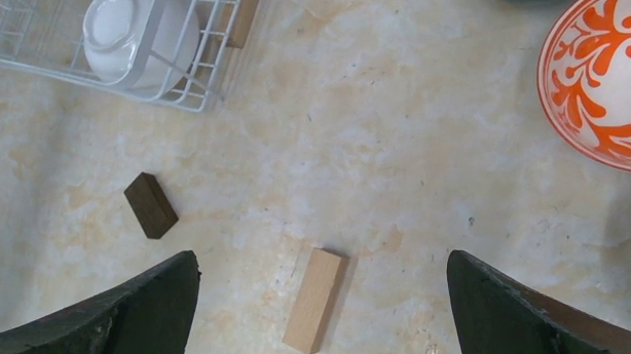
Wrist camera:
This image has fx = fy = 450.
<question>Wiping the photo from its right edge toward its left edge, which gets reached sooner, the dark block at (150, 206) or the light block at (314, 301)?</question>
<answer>The light block.</answer>
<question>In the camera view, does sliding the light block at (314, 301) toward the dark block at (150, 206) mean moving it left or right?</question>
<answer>Left.</answer>
